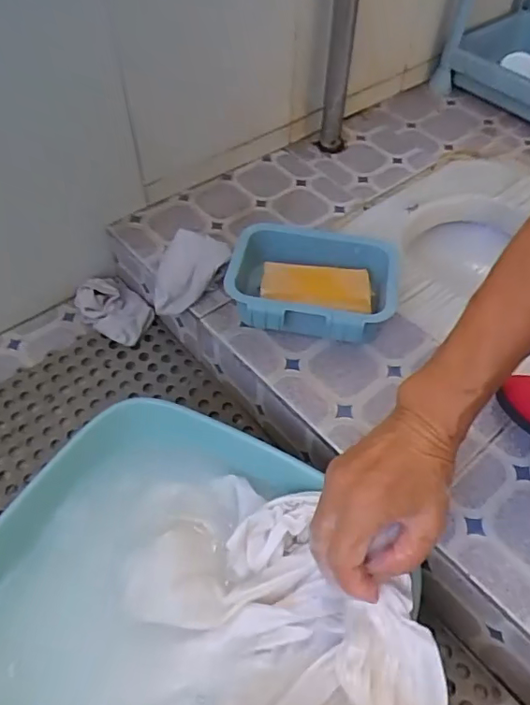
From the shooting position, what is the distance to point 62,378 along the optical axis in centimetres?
62.8

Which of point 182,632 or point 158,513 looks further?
point 158,513

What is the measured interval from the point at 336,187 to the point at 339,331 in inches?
11.65

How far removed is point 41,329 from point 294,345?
13.07 inches

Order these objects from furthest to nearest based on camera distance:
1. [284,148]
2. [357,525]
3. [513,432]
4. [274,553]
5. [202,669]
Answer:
[284,148] > [513,432] > [274,553] > [202,669] > [357,525]

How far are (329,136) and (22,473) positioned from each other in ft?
2.01

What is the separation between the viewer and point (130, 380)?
63.0cm

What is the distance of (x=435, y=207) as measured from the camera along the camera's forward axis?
0.74 m

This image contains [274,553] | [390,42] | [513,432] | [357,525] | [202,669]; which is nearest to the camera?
[357,525]

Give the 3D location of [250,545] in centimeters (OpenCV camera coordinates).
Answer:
(-1.2, 16.2, 44.3)

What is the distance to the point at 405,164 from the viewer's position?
0.77m

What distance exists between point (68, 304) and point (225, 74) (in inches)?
13.85

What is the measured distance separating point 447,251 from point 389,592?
0.52m

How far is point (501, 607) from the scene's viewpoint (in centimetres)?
41.1

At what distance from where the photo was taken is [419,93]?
875 mm

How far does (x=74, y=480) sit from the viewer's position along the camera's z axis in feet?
1.50

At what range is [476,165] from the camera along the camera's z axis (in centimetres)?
79.2

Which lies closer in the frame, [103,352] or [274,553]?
[274,553]

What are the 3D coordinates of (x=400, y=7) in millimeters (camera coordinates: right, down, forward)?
(236, -601, 922)

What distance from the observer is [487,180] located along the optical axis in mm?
774

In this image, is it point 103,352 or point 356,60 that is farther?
point 356,60

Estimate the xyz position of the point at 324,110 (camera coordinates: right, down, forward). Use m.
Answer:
(0.086, -0.349, 0.763)

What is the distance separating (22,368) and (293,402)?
1.103 ft
